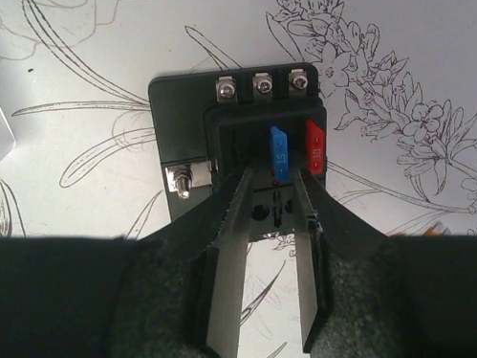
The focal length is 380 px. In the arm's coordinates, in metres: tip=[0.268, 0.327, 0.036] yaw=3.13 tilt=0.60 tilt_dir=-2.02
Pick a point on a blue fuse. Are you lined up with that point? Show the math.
Blue fuse: at (279, 154)
Going straight down, the gripper lands at: (260, 171)
Offset right in the picture ≈ 0.005 m
Offset up in the picture ≈ 0.011 m
Picture right, in the arm's axes = (cos(yaw), sin(yaw)) = (cos(3.13), sin(3.13)) = (-1.000, 0.012)
Picture up, in the arm's axes = (-sin(yaw), cos(yaw)) = (-0.012, -1.000)
Move = offset right · picture right + offset up · picture up = 0.005 · (-1.000, 0.012) + 0.011 · (-0.012, -1.000) = (-0.005, -0.011) m
Target = tip + move = (0.268, 0.327) + (-0.005, -0.011) = (0.263, 0.316) m
Distance to move = √((-0.005)² + (-0.011)²) = 0.012 m
Lined up (within 0.02 m)? 0.012 < 0.02, so yes
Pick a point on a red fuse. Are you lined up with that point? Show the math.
Red fuse: at (315, 137)
Going straight down, the gripper lands at: (260, 171)
Offset right in the picture ≈ 0.020 m
Offset up in the picture ≈ 0.015 m
Picture right, in the arm's axes = (cos(yaw), sin(yaw)) = (cos(3.13), sin(3.13)) = (-1.000, 0.012)
Picture up, in the arm's axes = (-sin(yaw), cos(yaw)) = (-0.012, -1.000)
Move = offset right · picture right + offset up · picture up = 0.020 · (-1.000, 0.012) + 0.015 · (-0.012, -1.000) = (-0.020, -0.015) m
Target = tip + move = (0.268, 0.327) + (-0.020, -0.015) = (0.248, 0.312) m
Distance to move = √((-0.020)² + (-0.015)²) = 0.025 m
Lined up (within 0.02 m)? 0.025 ≥ 0.02, so no
